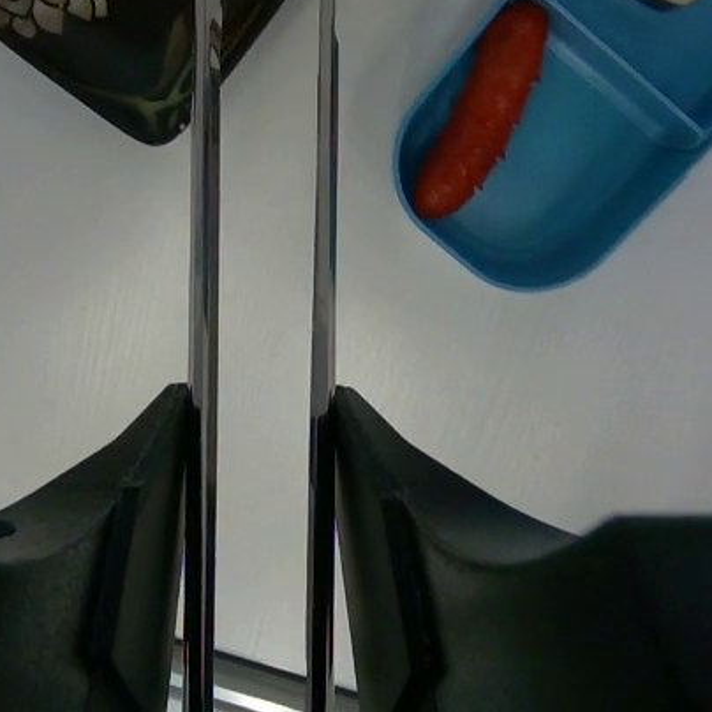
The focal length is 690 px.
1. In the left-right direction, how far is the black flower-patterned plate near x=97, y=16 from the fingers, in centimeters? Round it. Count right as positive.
-8
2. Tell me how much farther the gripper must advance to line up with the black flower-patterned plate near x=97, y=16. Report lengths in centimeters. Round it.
23
